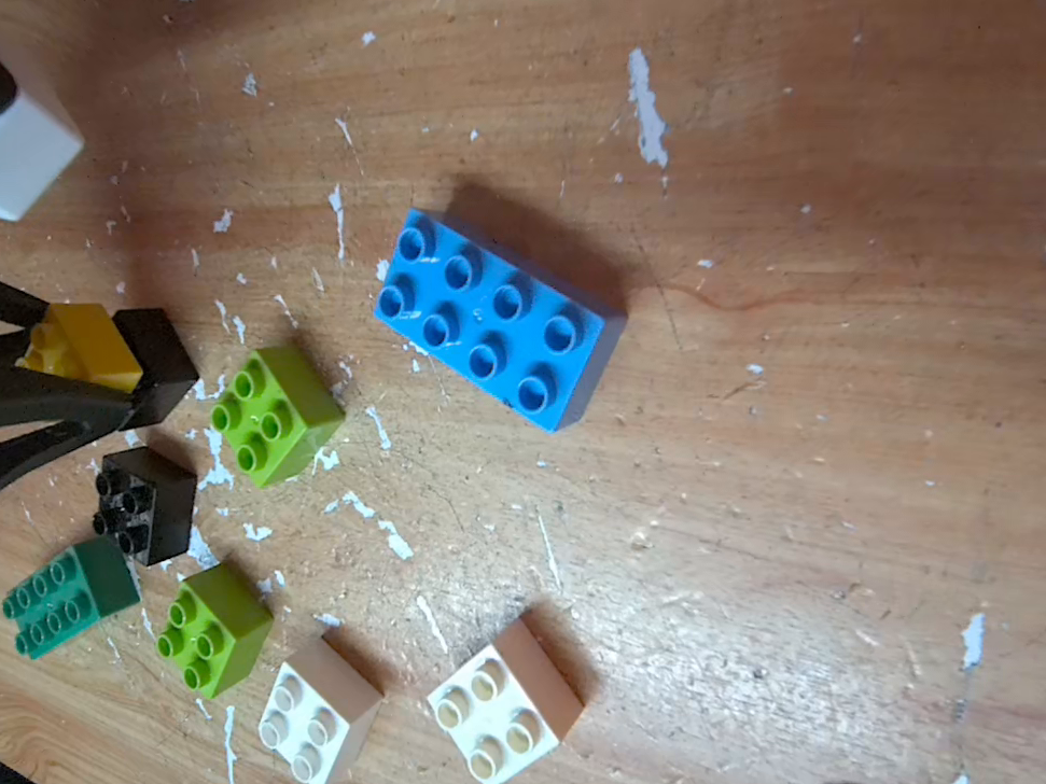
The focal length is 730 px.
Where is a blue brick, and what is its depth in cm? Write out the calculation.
Position in the image: (492, 321)
Endpoints: (462, 376), (521, 266)
Apparent span = √((521 − 462)² + (376 − 266)²) = 125 px
Physical span ≈ 3.1 cm
Distance from the camera = focal length × physical span / apparent span = 730 × 3.1 / 125 = 18.1 cm
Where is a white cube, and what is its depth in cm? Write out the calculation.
Position in the image: (506, 708)
Endpoints: (455, 740), (557, 670)
Apparent span = √((557 − 455)² + (740 − 670)²) = 124 px
Physical span ≈ 3.6 cm
Distance from the camera = focal length × physical span / apparent span = 730 × 3.6 / 124 = 21.2 cm
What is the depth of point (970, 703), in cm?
16.7
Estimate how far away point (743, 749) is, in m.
0.19
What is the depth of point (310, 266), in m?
0.24
